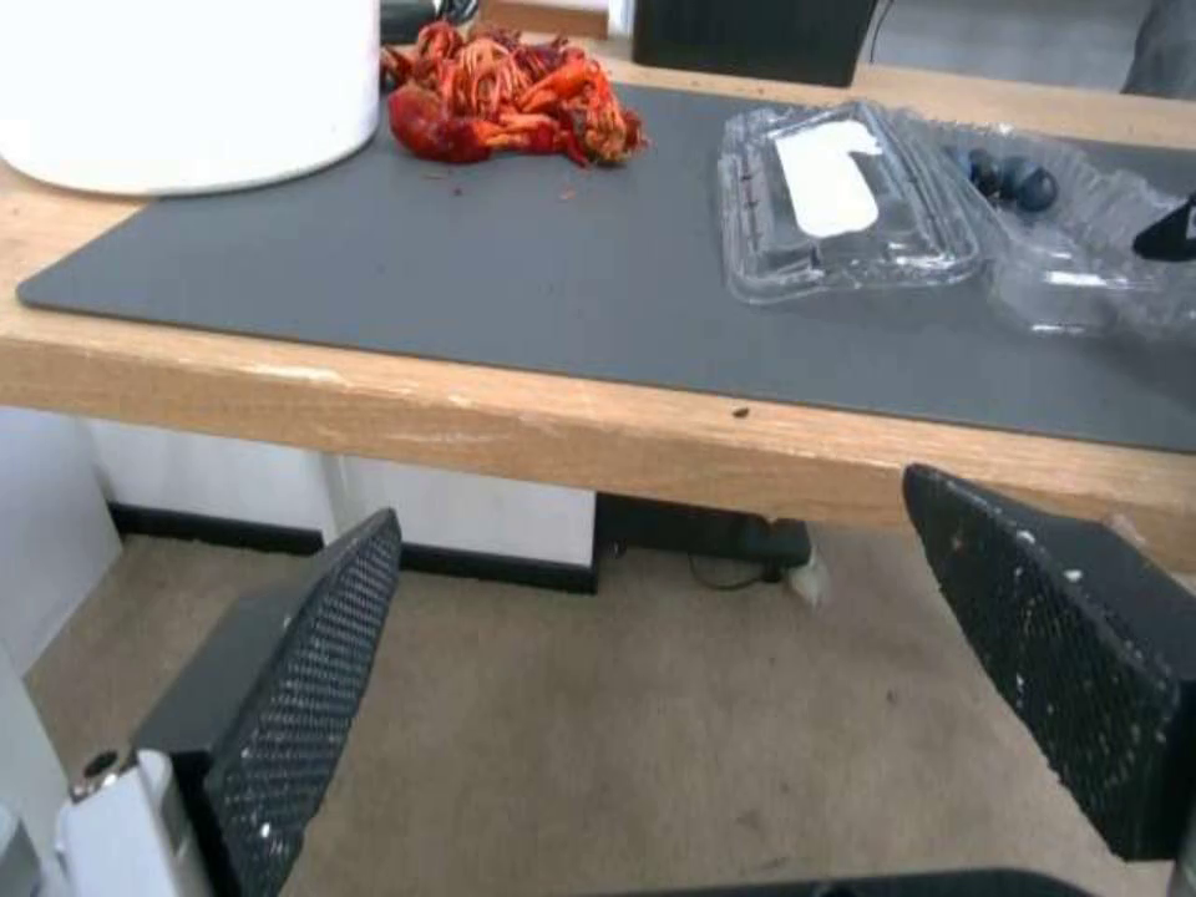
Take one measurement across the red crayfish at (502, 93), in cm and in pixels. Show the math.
True size: about 13.2 cm
Opposite edges: (390, 91), (617, 97)
Size in pixels = sqrt((617 - 390)^2 + (97 - 91)^2) = 227 px
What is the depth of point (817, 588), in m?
1.193
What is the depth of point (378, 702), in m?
0.991
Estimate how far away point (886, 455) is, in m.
0.196
